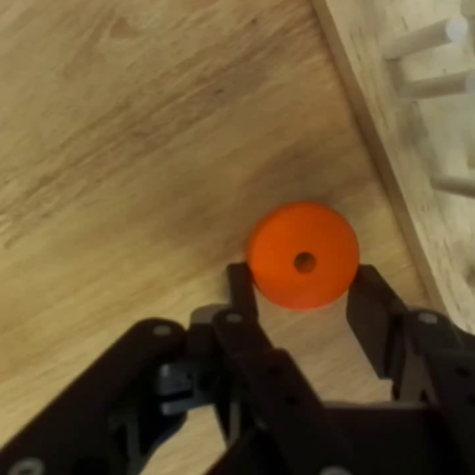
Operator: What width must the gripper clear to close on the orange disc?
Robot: 1.4 inches
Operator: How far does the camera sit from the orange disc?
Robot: 6.4 inches
